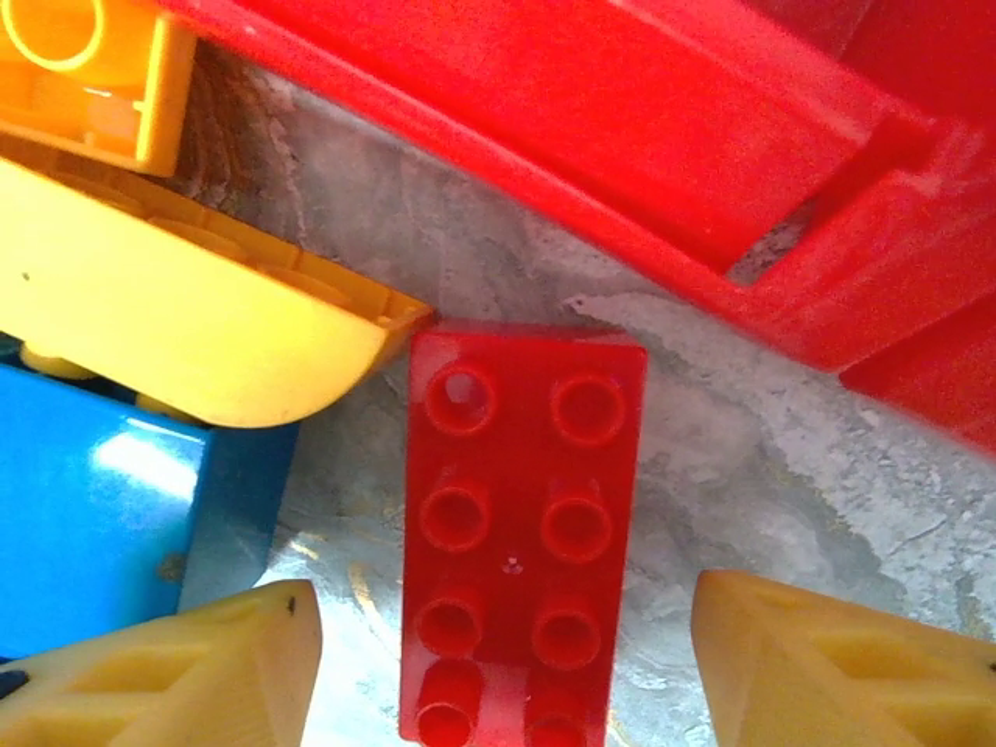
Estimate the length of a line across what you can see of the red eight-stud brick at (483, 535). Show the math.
Physical size ≈ 3.1 cm
Opposite edges: (405, 532), (627, 541)
Size in pixels = √((627 - 405)² + (541 - 532)²) = 222 px
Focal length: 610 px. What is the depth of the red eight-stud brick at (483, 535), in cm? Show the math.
Depth = focal length · physical size / size in pixels = 610 · 3.1 / 222 = 8.5 cm
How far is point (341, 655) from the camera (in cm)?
11.3
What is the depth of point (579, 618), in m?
0.084
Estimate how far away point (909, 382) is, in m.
0.062
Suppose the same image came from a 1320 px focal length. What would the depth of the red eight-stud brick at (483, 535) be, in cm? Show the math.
Depth = focal length · physical size / size in pixels = 1320 · 3.1 / 222 = 18.4 cm
